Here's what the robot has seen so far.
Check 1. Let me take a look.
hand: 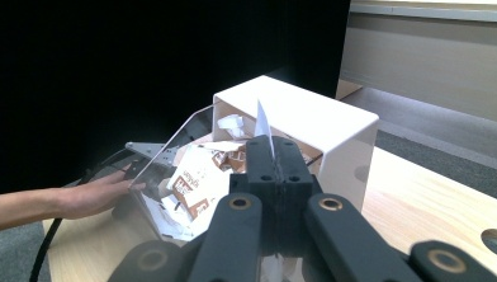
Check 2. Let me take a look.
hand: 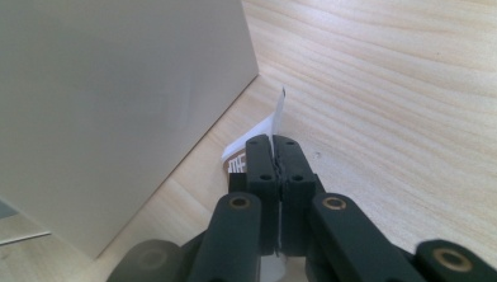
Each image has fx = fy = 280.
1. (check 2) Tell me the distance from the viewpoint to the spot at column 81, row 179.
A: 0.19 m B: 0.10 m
B
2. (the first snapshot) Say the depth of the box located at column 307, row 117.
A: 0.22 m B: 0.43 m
A
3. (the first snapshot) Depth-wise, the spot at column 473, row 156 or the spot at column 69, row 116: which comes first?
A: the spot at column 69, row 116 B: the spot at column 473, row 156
A
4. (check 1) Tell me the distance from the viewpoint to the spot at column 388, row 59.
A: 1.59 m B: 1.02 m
A
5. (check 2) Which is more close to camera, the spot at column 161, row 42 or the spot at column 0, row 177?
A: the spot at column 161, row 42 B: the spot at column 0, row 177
B
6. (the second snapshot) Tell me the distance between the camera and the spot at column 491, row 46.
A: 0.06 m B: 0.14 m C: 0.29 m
B
